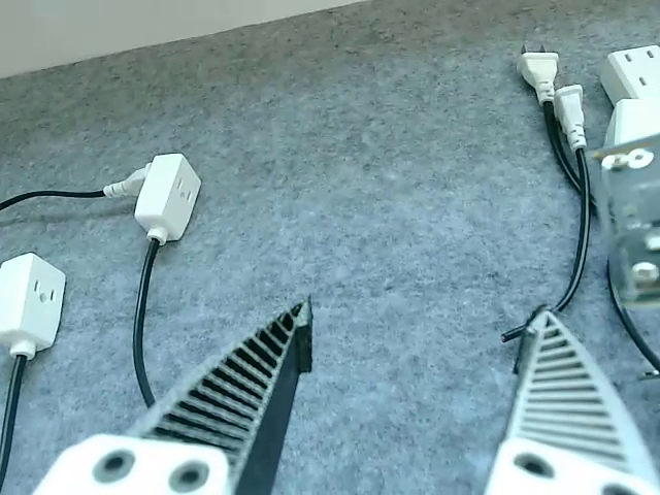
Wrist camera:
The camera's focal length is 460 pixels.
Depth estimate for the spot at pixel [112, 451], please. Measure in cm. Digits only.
7.6
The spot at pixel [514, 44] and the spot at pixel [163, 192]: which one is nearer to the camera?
spot at pixel [163, 192]
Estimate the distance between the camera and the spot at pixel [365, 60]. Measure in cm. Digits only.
35.5
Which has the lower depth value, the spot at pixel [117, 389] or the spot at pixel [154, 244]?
spot at pixel [117, 389]
